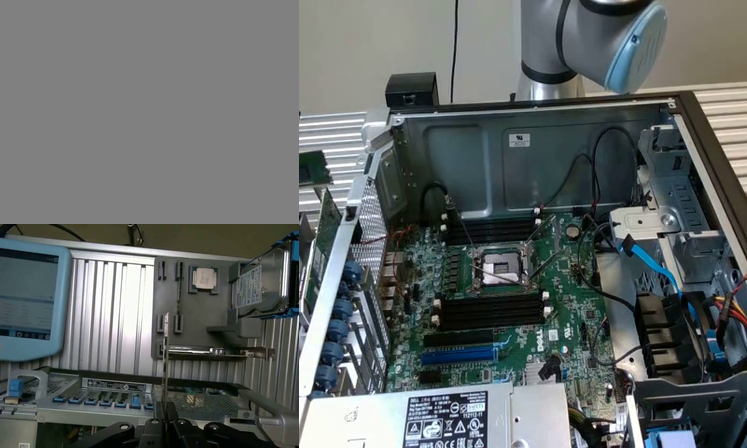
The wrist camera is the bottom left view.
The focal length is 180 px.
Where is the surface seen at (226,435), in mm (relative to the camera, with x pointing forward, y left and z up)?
(87, -37, -47)

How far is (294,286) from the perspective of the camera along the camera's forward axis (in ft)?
0.813

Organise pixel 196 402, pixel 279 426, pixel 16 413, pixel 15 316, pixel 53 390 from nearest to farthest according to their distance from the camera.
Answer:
pixel 16 413 → pixel 279 426 → pixel 53 390 → pixel 196 402 → pixel 15 316

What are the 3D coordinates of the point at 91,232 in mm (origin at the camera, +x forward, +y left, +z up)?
(1217, 389, 709)

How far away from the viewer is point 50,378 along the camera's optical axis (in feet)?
1.116

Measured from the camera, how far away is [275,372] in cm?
41.3

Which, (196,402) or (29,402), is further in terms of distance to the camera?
(196,402)

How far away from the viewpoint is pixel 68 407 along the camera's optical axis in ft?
0.748

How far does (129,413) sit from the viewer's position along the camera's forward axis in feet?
0.754

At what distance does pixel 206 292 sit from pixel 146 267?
0.463 feet

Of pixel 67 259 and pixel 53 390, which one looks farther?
pixel 67 259

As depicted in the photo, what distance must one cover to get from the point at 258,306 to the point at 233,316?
6.7 centimetres

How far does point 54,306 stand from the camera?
347 mm

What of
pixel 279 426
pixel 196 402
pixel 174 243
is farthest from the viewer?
pixel 174 243

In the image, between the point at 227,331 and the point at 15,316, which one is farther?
the point at 15,316

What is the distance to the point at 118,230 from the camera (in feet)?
4.028

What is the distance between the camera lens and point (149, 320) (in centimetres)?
39.4

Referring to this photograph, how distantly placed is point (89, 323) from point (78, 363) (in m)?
0.089

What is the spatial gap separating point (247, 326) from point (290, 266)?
0.320ft

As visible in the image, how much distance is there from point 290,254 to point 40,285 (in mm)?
414

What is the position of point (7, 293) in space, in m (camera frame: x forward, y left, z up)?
(0.347, 0.270, 0.085)

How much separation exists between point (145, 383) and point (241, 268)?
29.9 cm

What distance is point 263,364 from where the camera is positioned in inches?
16.20
